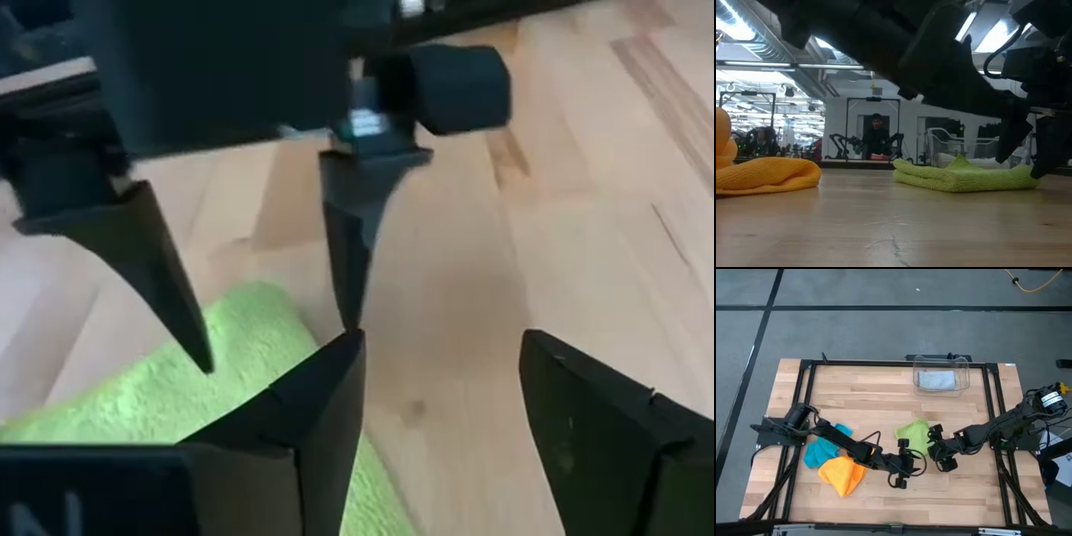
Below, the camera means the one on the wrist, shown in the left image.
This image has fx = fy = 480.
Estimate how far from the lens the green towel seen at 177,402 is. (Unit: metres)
I'd estimate 0.221 metres.
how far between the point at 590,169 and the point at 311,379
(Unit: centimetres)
Approximately 22.8 centimetres.
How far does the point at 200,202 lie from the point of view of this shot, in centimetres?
Roughly 33.3 centimetres.
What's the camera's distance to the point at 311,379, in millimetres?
The depth is 78 millimetres.
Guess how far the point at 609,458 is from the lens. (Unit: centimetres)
That's 6.5 centimetres.
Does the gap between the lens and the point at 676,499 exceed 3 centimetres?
yes
